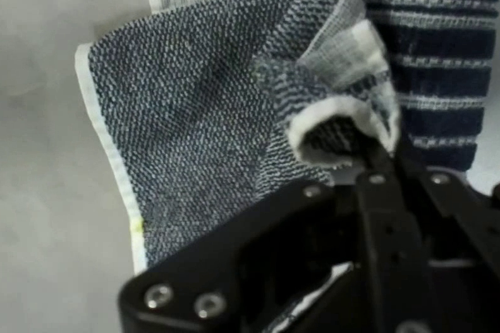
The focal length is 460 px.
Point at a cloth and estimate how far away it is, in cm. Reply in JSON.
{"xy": [343, 72], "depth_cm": 20.0}
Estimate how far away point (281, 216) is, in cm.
10.9
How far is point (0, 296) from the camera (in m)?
0.362
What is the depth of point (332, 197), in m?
0.120
